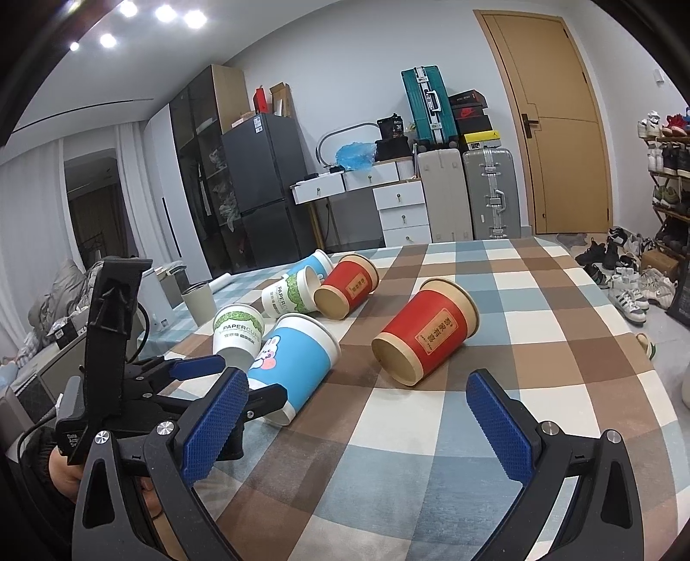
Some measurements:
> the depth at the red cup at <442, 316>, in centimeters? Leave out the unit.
21.0
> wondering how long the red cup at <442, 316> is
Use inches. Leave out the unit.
3.9
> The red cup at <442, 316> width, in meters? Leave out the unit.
0.058
